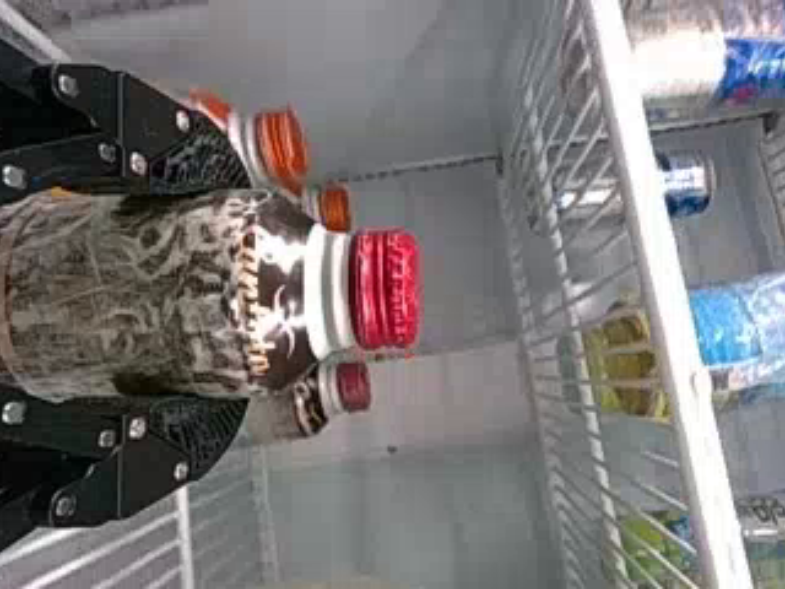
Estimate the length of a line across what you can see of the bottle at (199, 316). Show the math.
Physical size: about 5.6 cm
Endpoints: (198, 197), (200, 394)
Size in the image = sqrt((200 - 198)^2 + (394 - 197)^2) = 197 px
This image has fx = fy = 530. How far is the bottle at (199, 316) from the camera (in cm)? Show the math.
Depth = focal length * physical size / size in the image = 530 * 5.6 / 197 = 15.1 cm
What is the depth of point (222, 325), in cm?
14.1
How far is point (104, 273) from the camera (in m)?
0.148
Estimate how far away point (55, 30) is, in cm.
28.9
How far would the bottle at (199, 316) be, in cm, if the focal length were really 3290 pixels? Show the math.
Depth = focal length * physical size / size in the image = 3290 * 5.6 / 197 = 93.5 cm
